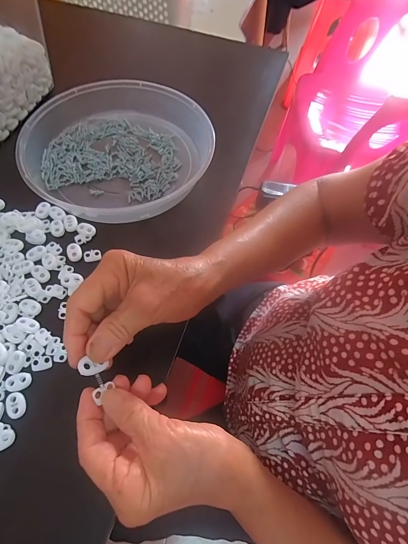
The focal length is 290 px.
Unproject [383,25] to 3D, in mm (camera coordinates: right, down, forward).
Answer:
(636, -867, 1192)

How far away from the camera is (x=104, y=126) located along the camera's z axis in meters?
0.44

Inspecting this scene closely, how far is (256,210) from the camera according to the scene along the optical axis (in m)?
0.81

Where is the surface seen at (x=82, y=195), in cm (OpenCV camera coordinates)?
(-15.3, -9.3, 37.0)

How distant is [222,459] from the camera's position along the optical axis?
0.17 meters

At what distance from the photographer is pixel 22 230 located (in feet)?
1.05

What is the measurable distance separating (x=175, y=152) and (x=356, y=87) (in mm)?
1086

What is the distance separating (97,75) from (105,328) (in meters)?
0.68

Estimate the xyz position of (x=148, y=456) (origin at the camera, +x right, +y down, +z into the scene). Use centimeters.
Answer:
(-3.4, 11.4, 16.5)

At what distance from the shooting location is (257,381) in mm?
329

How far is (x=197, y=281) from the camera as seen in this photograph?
0.22 m

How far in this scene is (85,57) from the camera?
2.173ft

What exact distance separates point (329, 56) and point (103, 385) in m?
1.37

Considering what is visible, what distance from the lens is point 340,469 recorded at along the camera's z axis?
21.6 centimetres

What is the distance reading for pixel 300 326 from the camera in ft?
1.05

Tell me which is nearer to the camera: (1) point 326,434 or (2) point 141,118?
(1) point 326,434

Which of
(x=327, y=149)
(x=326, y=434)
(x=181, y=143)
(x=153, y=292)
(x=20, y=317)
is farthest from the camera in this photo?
(x=327, y=149)

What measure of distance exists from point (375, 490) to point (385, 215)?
0.650ft

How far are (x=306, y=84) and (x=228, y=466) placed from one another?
127.4 cm

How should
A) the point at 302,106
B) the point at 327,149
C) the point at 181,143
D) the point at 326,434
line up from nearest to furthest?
the point at 326,434 → the point at 181,143 → the point at 327,149 → the point at 302,106

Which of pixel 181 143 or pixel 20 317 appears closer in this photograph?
pixel 20 317

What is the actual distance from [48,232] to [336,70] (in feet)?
4.04

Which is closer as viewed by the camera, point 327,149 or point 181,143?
point 181,143
